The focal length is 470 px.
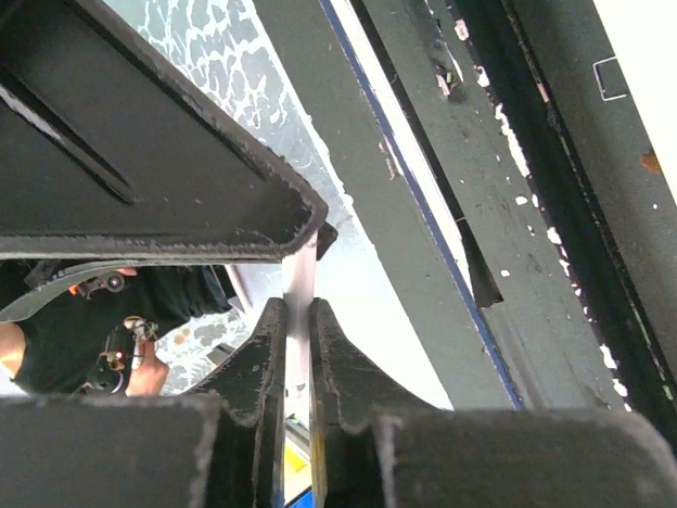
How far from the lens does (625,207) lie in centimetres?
15.4

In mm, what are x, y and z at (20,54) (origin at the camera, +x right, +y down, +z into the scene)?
(-58, -36, 80)

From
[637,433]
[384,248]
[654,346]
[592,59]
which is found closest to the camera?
[637,433]

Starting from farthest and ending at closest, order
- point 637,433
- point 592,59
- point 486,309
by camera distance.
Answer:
point 486,309, point 592,59, point 637,433

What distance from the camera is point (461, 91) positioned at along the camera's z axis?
0.180 m

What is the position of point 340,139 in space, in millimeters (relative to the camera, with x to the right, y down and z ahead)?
(0, -62, 256)

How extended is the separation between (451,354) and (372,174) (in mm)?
110

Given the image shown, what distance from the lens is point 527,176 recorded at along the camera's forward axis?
6.81 inches

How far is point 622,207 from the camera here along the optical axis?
15.5cm

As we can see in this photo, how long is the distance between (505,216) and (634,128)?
0.186ft

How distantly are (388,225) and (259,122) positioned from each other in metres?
0.131

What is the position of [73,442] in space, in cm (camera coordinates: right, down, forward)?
(-1.9, 1.3, 3.1)

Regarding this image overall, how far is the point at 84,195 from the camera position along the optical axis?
0.082 meters

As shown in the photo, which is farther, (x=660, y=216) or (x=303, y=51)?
(x=303, y=51)

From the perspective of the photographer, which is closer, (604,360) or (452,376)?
(604,360)

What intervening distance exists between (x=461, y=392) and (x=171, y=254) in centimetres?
23.5

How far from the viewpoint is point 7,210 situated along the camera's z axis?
0.082 meters

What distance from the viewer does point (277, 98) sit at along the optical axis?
11.38 inches

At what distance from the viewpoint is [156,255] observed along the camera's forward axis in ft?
0.267

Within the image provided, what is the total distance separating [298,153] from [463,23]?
15.2cm

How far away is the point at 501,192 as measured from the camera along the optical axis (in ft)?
0.612

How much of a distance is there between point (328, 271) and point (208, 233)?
10.86 inches

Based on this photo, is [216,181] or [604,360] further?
[604,360]
